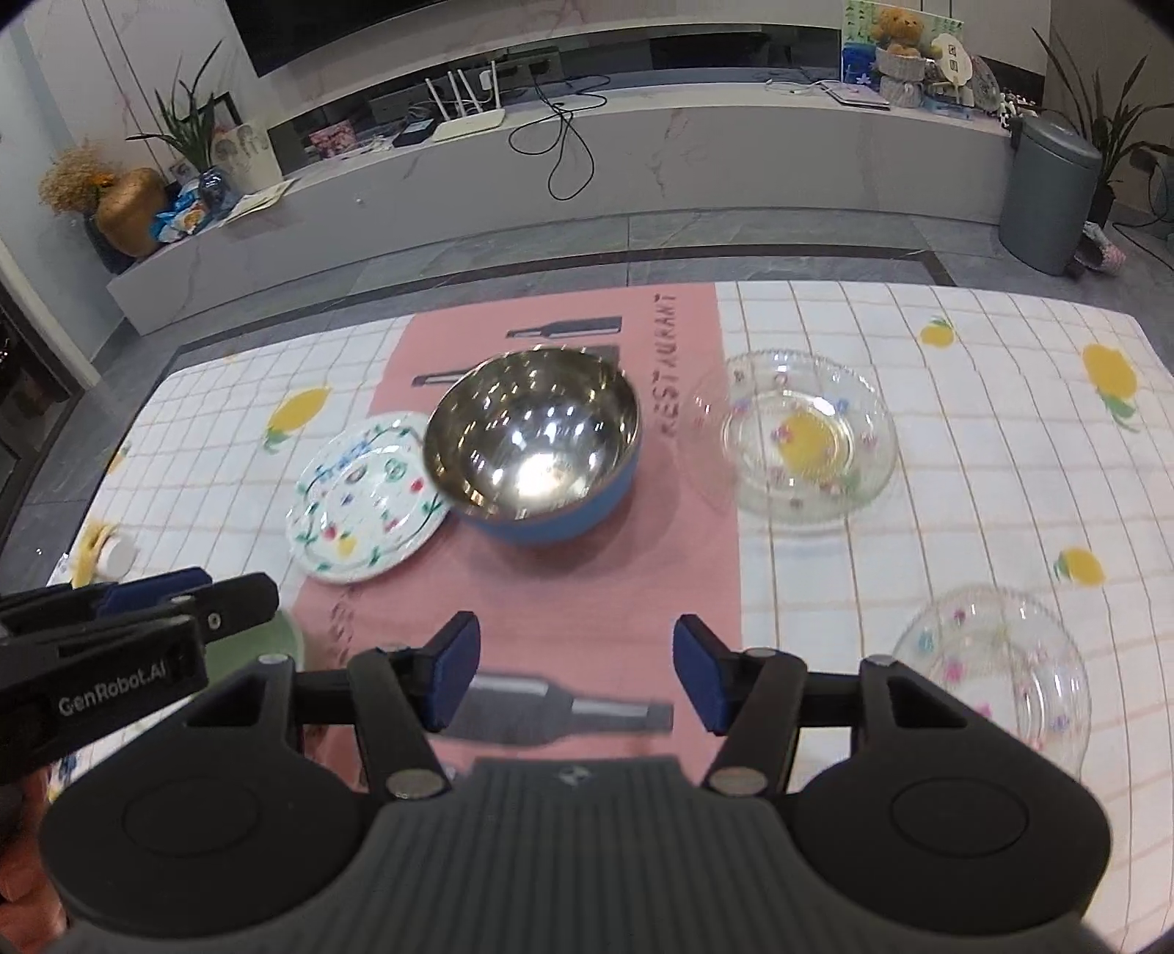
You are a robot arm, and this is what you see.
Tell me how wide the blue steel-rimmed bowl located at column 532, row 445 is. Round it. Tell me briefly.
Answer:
I'd say 13 cm.
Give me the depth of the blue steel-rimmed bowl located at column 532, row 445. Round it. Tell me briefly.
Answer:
Close to 34 cm.
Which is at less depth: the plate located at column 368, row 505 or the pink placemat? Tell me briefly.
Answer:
Looks like the pink placemat.
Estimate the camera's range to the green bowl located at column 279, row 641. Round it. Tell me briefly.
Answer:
30 cm from the camera.
